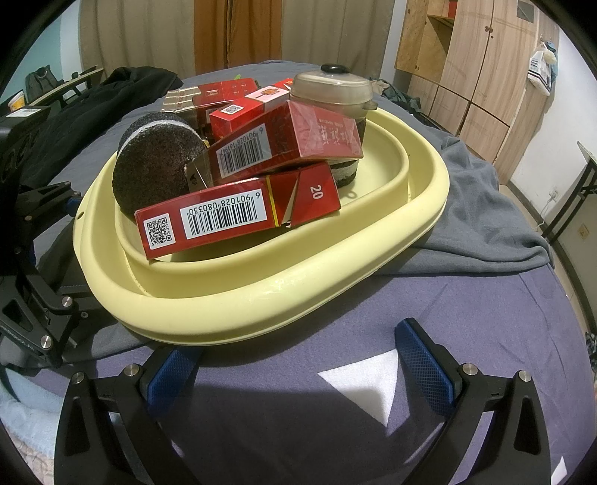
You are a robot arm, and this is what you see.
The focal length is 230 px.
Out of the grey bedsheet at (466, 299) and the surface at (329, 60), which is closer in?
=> the grey bedsheet at (466, 299)
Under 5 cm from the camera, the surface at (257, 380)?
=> no
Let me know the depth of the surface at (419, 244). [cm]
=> around 13.9 cm
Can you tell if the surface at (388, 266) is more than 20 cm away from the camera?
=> no
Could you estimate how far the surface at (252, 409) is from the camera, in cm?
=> around 8.7 cm
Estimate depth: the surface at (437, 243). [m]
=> around 0.139 m
